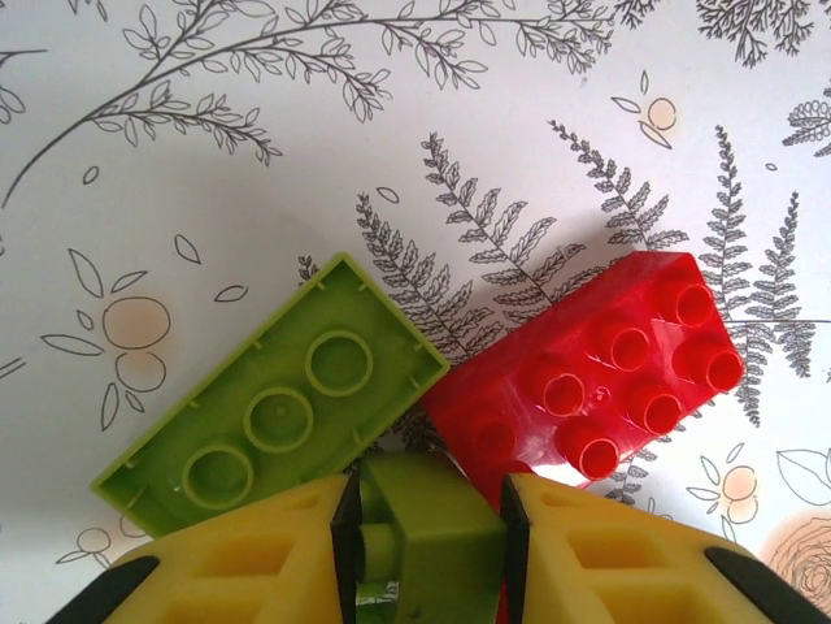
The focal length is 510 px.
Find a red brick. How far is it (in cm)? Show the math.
Position in the image: (597, 371)
Opposite edges: (465, 465), (714, 303)
Size in the image = √((714 − 465)² + (465 − 303)²) = 297 px
Real size ≈ 6.2 cm
Distance = focal length × real size ÷ size in the image = 510 × 6.2 ÷ 297 = 10.6 cm
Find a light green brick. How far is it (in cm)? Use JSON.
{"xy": [429, 527], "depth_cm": 7.9}
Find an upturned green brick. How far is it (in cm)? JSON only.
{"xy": [274, 404], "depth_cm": 10.0}
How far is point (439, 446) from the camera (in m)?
0.119
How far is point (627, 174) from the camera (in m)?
0.119
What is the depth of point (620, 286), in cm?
10.8
